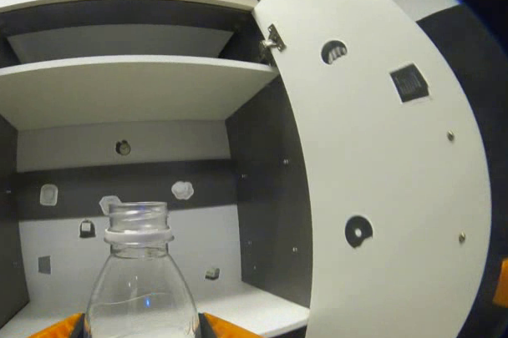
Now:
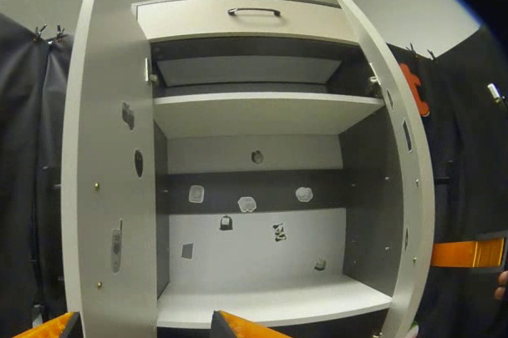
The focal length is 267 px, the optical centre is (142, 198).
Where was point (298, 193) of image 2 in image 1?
[175, 189]
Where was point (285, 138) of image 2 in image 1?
[159, 125]
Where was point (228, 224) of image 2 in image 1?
[89, 231]
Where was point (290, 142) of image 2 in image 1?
[165, 129]
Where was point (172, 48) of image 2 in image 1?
[20, 19]
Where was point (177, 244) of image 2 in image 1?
[31, 257]
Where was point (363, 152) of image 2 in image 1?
[255, 135]
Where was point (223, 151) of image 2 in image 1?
[81, 142]
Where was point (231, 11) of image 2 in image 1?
out of view
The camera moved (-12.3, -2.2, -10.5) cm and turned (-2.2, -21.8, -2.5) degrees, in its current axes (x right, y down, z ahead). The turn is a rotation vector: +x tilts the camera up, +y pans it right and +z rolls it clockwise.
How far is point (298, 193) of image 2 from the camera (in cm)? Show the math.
In image 1: (175, 189)
Lens distortion: too large to triangulate
Depth by eye ~ 61.5 cm
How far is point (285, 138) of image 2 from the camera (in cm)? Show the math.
In image 1: (159, 125)
Lens distortion: too large to triangulate
Depth by eye ~ 63.2 cm
